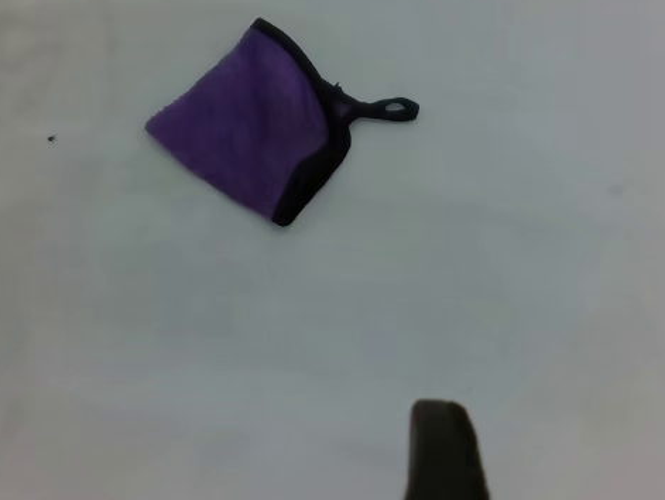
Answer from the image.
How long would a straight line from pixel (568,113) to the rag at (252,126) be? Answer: About 21.8 cm
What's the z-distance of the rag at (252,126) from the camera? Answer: About 56.8 cm
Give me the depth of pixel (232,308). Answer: About 51.1 cm
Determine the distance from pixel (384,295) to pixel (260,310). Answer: About 7.6 cm
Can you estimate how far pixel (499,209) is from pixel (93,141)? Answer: About 26.9 cm
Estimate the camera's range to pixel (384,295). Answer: About 52.2 cm
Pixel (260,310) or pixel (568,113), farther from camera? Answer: Pixel (568,113)
